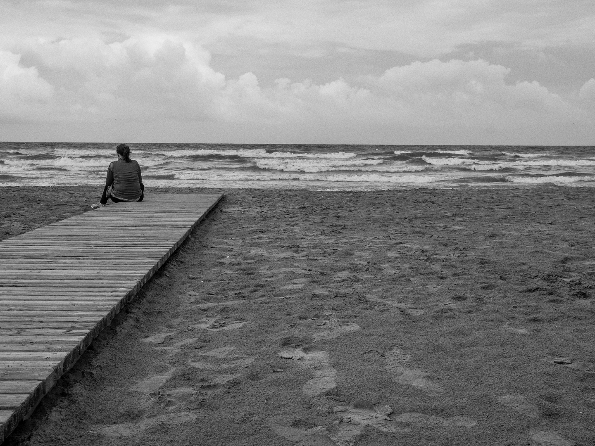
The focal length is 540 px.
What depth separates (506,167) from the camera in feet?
80.4

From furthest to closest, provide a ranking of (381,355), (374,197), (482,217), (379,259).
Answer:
(374,197)
(482,217)
(379,259)
(381,355)

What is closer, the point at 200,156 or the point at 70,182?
the point at 70,182

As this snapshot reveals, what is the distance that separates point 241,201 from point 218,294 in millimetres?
6666

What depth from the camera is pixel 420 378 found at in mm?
2956

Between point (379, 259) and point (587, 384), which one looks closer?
point (587, 384)

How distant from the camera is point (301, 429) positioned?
8.01 ft

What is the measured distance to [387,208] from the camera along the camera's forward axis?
10.1 meters

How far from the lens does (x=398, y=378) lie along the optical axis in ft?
9.73

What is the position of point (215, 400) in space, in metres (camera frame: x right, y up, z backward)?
(-0.41, -0.90, -2.71)

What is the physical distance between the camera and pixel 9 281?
410 cm

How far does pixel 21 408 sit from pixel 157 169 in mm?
21647

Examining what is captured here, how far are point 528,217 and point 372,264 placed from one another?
433 centimetres

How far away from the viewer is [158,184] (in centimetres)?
1714

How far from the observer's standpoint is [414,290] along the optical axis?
15.2ft

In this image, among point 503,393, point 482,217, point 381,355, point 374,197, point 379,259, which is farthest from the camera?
point 374,197

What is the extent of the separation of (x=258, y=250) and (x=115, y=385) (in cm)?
352

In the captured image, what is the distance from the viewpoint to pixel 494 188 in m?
15.6

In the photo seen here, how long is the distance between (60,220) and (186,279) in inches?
130

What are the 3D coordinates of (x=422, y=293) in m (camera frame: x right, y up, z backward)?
(1.06, -0.60, -4.54)

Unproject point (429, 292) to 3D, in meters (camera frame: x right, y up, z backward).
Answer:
(1.12, -0.60, -4.56)

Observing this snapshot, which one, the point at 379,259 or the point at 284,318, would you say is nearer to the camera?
the point at 284,318

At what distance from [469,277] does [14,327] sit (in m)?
3.78
